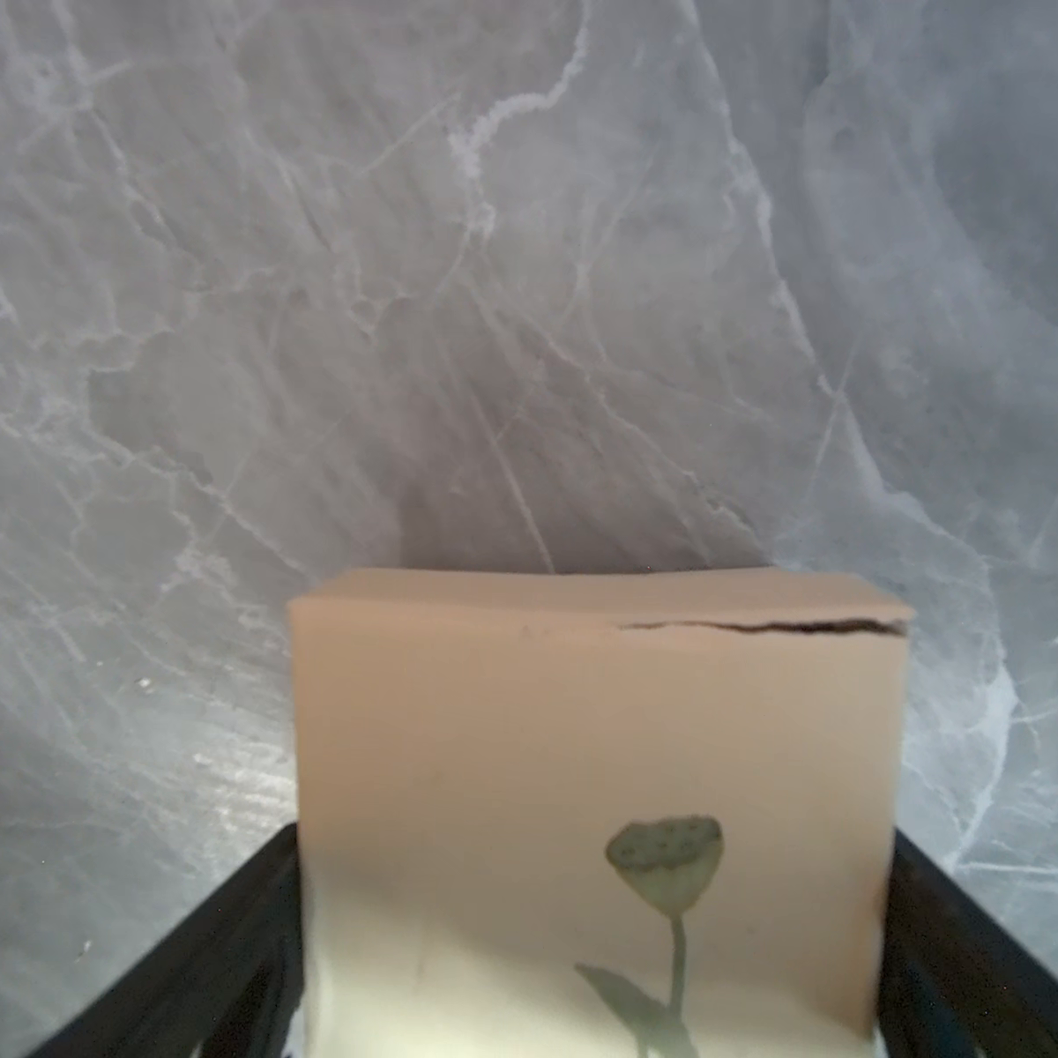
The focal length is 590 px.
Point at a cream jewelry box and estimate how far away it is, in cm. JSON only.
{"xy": [598, 733], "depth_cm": 8.1}
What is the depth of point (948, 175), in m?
0.134
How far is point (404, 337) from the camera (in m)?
0.115
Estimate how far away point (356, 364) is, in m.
0.114
